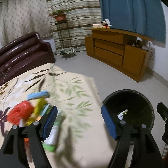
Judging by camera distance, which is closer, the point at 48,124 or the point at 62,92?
the point at 48,124

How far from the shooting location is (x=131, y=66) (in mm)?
1006

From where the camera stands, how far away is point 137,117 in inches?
11.87

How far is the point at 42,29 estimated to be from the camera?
1620 mm

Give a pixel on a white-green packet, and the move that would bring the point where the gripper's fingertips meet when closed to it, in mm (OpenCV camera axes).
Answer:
(52, 136), offset (-48, 56, -18)

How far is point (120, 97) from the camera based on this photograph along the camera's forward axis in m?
0.353

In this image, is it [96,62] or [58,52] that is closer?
[96,62]

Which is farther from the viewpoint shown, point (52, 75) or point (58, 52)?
point (58, 52)

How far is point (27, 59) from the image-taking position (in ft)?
4.720

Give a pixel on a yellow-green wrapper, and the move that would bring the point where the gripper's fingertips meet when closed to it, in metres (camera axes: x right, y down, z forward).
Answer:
[40,105], offset (-0.094, 0.012, 0.033)

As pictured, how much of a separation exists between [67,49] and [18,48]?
4.386 ft

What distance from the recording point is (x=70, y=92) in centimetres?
21.3

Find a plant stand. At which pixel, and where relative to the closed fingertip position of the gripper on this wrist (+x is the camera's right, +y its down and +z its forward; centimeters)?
[62,38], offset (-53.3, -123.0, 164.6)

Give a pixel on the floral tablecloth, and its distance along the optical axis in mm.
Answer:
(72, 84), 239 mm

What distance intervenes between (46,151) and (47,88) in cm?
18.8

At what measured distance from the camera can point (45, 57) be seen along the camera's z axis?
156.8 centimetres

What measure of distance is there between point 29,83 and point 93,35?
4.698 ft

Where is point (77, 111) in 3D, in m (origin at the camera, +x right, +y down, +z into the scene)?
(-0.015, 0.062, 0.168)

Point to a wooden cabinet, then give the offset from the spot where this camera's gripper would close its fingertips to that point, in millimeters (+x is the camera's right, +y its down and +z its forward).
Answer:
(116, 54), offset (544, -519, 1021)

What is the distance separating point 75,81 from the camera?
0.245 metres

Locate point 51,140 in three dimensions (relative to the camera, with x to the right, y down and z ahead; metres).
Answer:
(-0.056, 0.100, 0.106)

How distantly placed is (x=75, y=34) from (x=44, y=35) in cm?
90.1

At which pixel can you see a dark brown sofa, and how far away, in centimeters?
(17, 56), 135.7 centimeters
